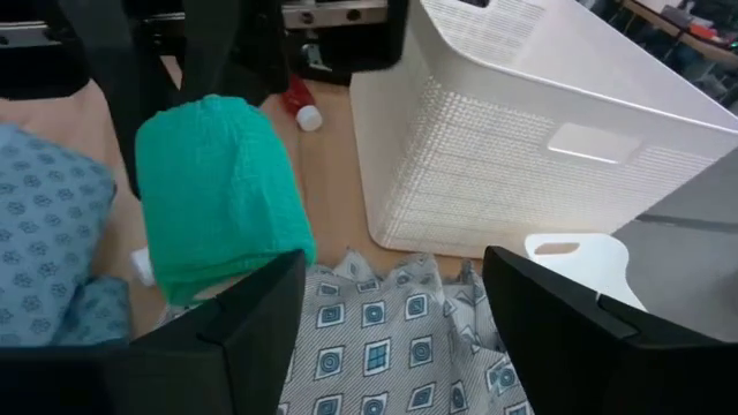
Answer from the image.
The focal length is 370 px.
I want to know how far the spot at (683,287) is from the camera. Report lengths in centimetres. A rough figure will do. The camera is 194 cm from the spot at (683,287).
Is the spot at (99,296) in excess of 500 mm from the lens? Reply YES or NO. NO
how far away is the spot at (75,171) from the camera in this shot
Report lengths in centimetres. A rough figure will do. 28 cm or so.
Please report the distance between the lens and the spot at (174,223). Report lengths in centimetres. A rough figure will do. 10 cm, roughly.
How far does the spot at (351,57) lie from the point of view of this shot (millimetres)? Depth: 182 mm.
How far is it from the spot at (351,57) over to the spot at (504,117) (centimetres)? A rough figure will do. Looks like 14 cm.
